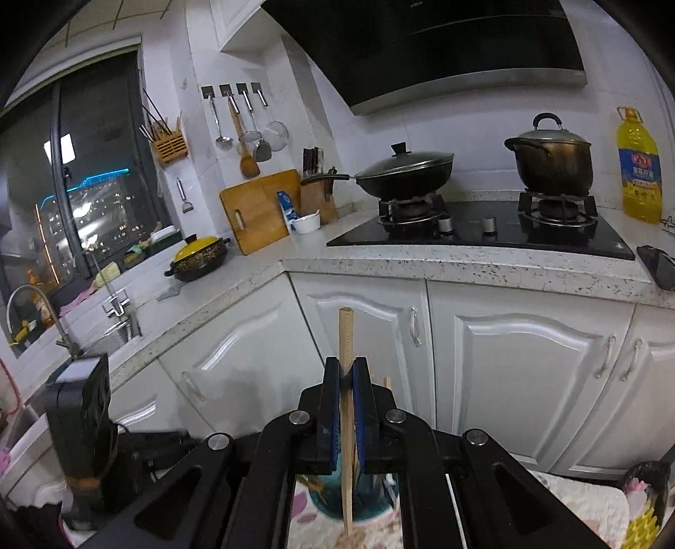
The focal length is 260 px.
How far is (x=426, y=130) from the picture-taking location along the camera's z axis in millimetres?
795

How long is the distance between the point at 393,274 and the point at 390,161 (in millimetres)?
388

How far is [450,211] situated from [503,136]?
38.1 cm

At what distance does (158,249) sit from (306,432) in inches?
47.46

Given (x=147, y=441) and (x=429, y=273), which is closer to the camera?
(x=147, y=441)

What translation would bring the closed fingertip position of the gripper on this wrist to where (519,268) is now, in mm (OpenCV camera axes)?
(285, -86, 211)

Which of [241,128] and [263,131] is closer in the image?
[241,128]

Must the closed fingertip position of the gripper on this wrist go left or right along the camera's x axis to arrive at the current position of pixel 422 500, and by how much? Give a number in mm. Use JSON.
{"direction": "right", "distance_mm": 18}

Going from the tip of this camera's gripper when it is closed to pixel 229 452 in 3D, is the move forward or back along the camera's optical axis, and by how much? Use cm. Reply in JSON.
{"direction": "back", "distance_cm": 7.1}

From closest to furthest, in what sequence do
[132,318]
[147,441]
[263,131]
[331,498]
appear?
1. [147,441]
2. [331,498]
3. [132,318]
4. [263,131]

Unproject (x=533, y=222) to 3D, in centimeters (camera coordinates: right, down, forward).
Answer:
(45.7, -18.3, 47.1)

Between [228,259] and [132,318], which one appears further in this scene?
[228,259]

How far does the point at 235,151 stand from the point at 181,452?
1064 mm

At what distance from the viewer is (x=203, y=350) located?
615 mm

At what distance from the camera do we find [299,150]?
3.413 ft

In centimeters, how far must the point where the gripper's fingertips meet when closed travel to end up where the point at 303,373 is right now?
82.1

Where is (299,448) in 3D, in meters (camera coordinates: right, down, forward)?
(-0.012, 0.044, 0.067)

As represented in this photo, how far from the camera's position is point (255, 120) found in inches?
34.81

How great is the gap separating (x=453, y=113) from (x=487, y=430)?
1053 millimetres

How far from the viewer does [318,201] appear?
99.7 cm

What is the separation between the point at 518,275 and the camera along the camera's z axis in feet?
1.135

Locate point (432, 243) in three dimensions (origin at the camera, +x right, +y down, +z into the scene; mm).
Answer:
(192, -116, 511)

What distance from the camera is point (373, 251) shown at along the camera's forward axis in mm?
567

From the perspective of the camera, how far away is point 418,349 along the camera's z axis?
0.612m

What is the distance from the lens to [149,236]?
92.3 centimetres

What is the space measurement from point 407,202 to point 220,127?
0.795 metres

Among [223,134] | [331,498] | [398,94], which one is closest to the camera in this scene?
[331,498]
